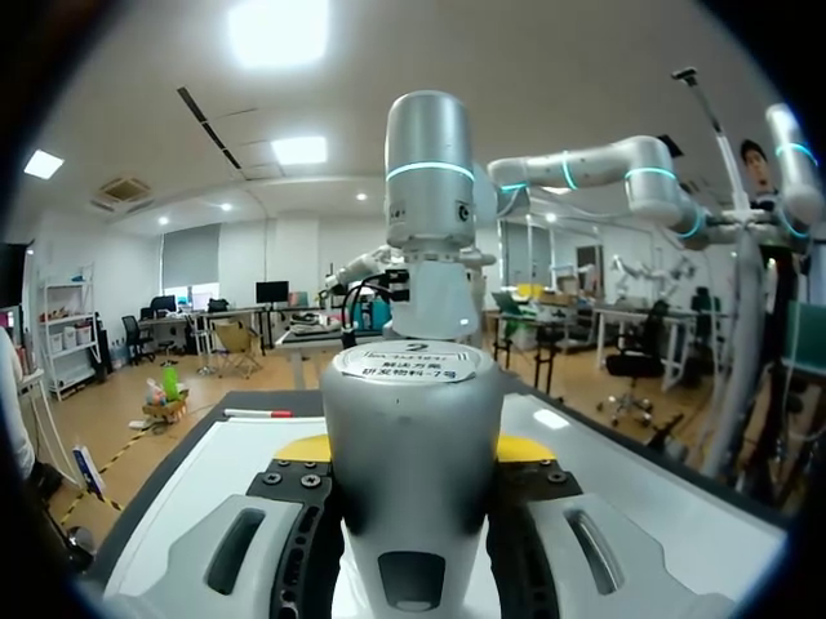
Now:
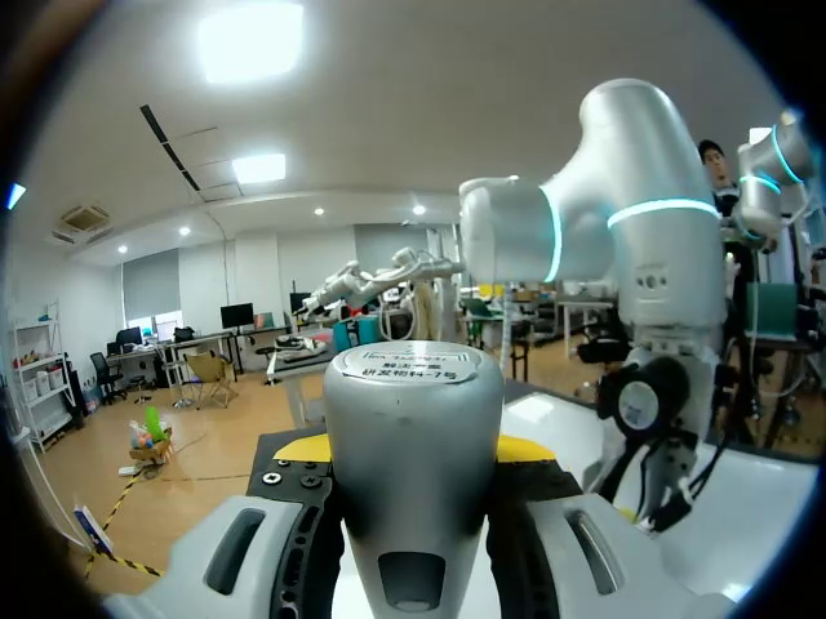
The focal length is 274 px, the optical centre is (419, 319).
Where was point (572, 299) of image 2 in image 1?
[609, 308]
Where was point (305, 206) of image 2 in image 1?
[347, 190]
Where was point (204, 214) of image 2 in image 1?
[246, 192]
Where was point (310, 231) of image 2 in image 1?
[352, 215]
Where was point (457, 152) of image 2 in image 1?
[500, 145]
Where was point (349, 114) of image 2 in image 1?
[386, 100]
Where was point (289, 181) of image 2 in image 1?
[330, 164]
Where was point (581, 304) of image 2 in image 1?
[618, 314]
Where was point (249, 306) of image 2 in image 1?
[285, 284]
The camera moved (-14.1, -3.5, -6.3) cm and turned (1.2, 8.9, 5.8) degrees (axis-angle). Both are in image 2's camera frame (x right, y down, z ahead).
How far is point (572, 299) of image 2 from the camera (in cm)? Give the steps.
Match in image 1: (609, 308)
Lens distortion: too large to triangulate
Depth by eye: about 318.4 cm
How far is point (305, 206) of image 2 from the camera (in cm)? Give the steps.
Match in image 1: (347, 190)
Lens distortion: too large to triangulate
Depth by eye: about 363.0 cm
